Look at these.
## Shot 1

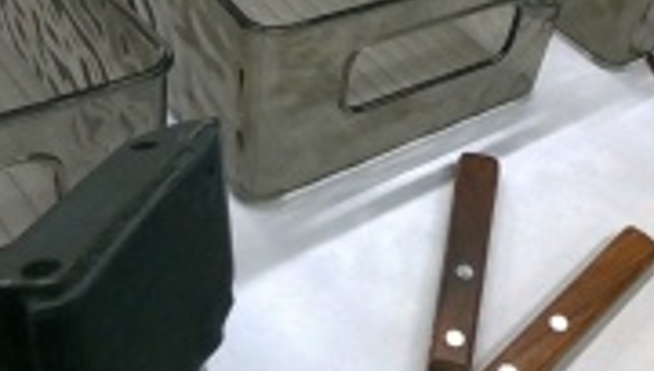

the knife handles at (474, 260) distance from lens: 0.267 metres
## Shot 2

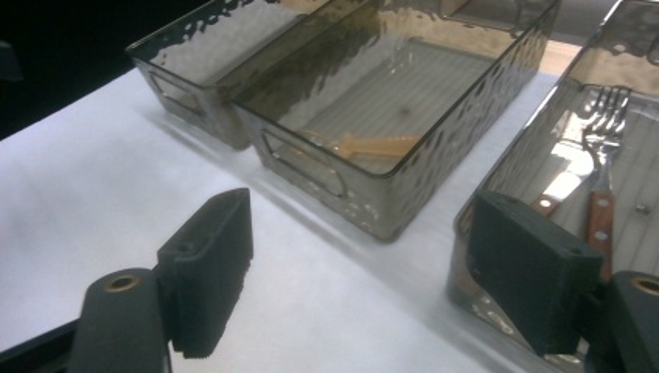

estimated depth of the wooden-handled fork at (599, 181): 0.247 metres
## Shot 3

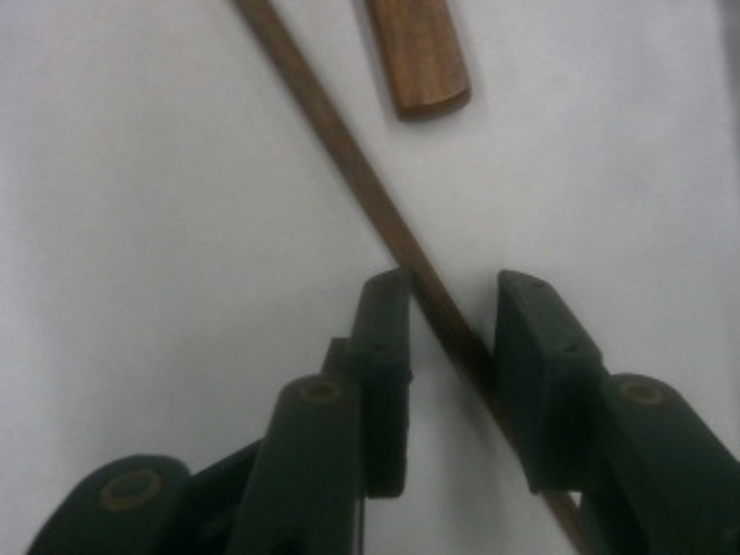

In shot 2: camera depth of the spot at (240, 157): 0.332 metres
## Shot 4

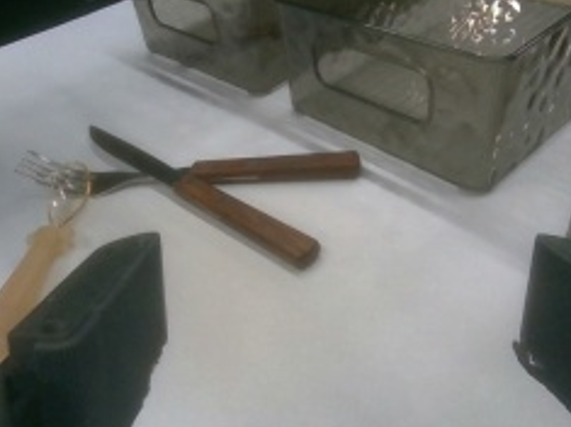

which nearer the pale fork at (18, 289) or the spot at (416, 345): the spot at (416, 345)
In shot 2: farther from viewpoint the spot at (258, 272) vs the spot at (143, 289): the spot at (258, 272)
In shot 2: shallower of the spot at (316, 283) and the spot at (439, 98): the spot at (316, 283)
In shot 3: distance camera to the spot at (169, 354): 0.113 metres
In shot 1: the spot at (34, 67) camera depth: 0.320 metres
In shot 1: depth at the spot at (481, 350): 0.253 metres
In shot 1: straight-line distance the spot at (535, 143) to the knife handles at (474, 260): 0.084 metres
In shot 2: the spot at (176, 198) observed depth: 0.312 metres
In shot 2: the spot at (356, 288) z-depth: 0.228 metres
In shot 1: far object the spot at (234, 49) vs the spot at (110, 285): the spot at (234, 49)
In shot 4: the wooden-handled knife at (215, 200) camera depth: 0.285 metres
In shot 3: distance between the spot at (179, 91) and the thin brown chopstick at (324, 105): 0.031 metres
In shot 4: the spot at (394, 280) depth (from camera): 0.240 metres
